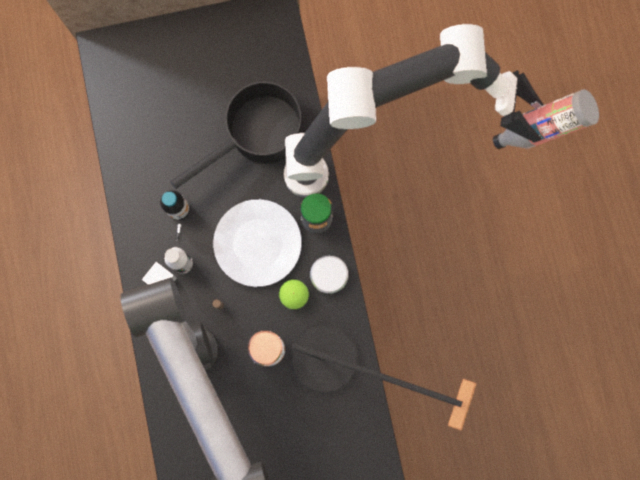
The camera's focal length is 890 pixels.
The scene depth at the pot at x=254, y=127 is 2.1 meters.
From the lens, the spot at x=90, y=423 is about 2.9 meters away.
The spot at x=97, y=205 sits deeper in the scene than the can at x=266, y=348, by 1.1 meters.
